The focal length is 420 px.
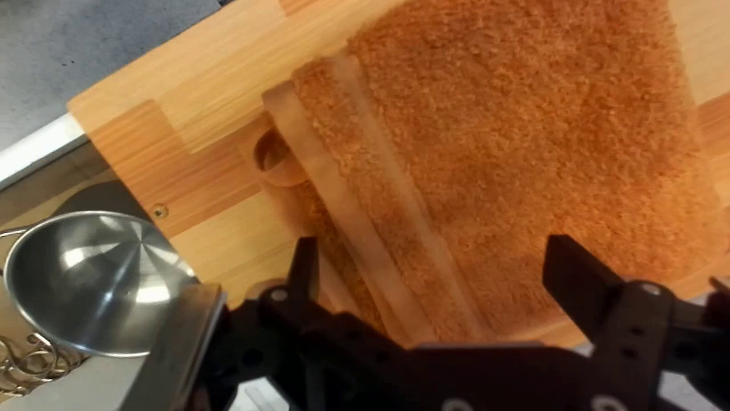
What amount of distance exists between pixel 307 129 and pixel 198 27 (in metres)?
0.064

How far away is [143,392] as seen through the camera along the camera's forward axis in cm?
7.8

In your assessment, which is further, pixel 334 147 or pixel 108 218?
pixel 108 218

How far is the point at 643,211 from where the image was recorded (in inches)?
7.40

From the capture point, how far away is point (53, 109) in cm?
74.3

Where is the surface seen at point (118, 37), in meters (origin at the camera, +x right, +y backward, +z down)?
(-0.413, -0.705, -0.283)

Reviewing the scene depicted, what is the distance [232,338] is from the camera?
10.2 centimetres

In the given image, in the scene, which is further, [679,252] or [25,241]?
[25,241]

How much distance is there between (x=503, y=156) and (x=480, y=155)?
0.010 metres

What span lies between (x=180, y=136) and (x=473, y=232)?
0.145 m

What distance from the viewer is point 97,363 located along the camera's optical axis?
0.329m

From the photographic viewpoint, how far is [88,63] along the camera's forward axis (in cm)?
71.8

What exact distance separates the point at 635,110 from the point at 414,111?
0.092 m

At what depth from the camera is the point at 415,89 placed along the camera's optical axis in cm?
17.8

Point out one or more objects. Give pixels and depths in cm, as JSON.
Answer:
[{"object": "folded towel", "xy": [512, 160], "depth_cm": 18.6}]

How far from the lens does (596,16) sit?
16.8 centimetres

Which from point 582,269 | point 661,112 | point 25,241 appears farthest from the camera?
point 25,241

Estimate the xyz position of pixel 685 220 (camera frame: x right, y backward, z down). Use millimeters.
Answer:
(146, -190, 7)
